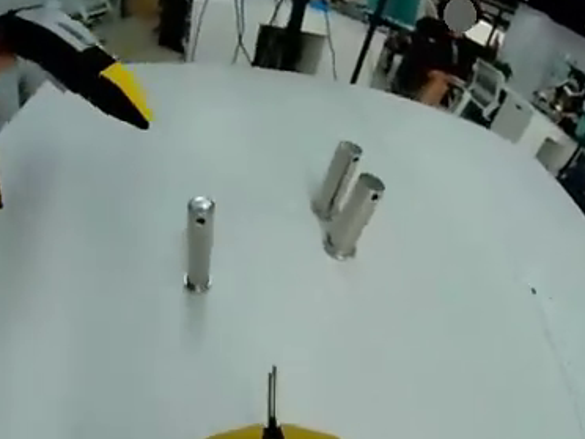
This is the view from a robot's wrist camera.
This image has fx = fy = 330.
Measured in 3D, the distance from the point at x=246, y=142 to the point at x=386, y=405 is 27.2 centimeters.
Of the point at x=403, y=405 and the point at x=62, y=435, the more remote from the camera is the point at x=403, y=405.
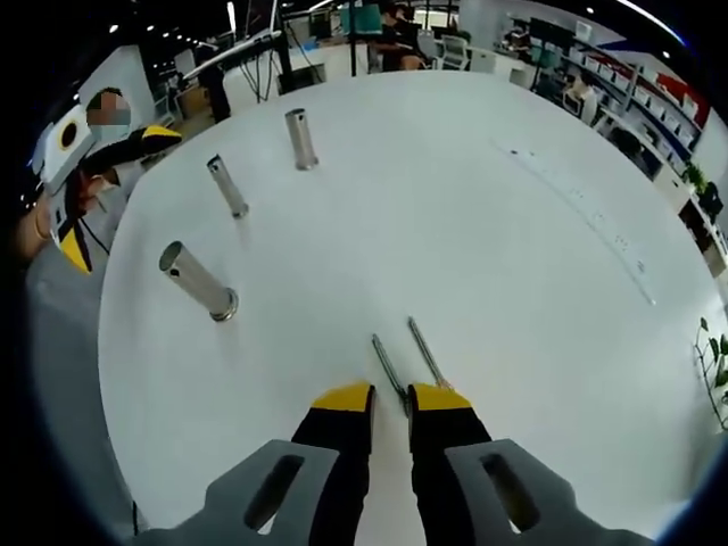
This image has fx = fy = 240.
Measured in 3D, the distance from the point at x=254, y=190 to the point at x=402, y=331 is 20.0 centimeters.
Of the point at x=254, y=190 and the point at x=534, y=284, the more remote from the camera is the point at x=254, y=190.
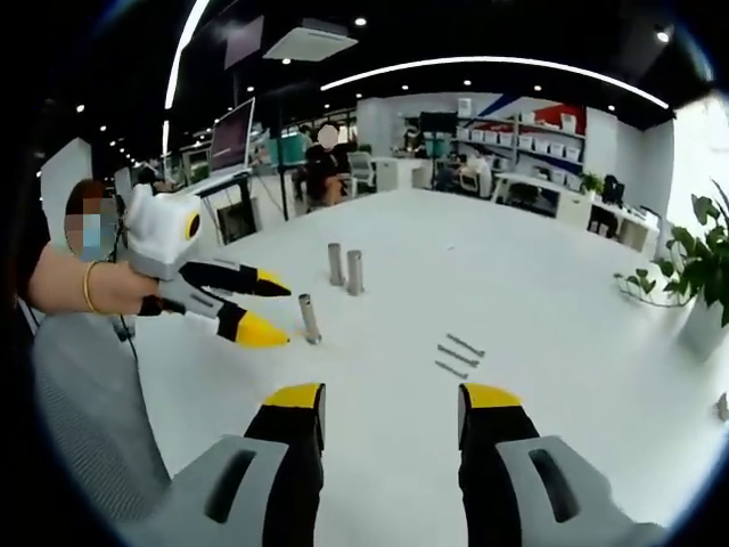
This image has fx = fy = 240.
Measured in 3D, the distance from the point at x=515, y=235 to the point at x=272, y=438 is 68.9 centimeters.
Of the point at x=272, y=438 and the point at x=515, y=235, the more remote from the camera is the point at x=515, y=235.
